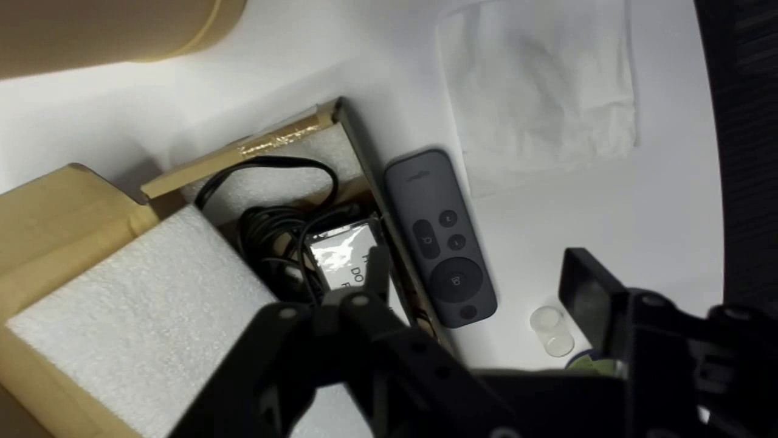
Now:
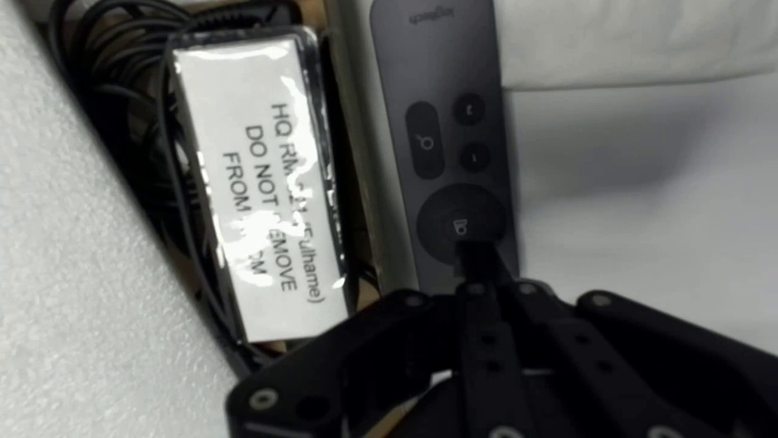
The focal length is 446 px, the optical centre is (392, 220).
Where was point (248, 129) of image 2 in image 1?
[352, 270]
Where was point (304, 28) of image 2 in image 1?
[372, 217]
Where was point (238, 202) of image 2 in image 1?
hidden
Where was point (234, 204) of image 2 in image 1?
hidden
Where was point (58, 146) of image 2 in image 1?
[253, 296]
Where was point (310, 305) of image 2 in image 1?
hidden
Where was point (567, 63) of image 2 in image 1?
[506, 179]
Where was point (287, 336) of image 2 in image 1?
hidden
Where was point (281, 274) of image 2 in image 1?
hidden
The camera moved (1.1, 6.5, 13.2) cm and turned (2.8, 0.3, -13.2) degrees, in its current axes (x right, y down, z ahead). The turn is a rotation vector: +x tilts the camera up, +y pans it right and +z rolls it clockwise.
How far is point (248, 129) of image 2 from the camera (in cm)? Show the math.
Match in image 1: (352, 270)
Lens distortion: small
Without the rotation = (352, 270) rotated by (-2.8, -0.3, 13.2) degrees = (336, 281)
Parallax in y = 281 - 129 = 152 px
Pixels from centre = 281 - 220 = 61 px
Depth = (focal length × move down - pixels from centre × move ahead) / parallax = (446 × 6.5 - 61 × 13.2) / 152 = (2899 - 805.2) / 152 = 2093.8 / 152 = 13.8 cm
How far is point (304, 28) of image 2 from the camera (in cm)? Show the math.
Match in image 1: (372, 217)
Lens distortion: small
Without the rotation = (372, 217) rotated by (-2.8, -0.3, 13.2) degrees = (368, 234)
Parallax in y = 234 - 28 = 206 px
Pixels from centre = 234 - 220 = 14 px
Depth = (focal length × move down - pixels from centre × move ahead) / parallax = (446 × 6.5 - 14 × 13.2) / 206 = (2899 - 184.8) / 206 = 2714.2 / 206 = 13.2 cm
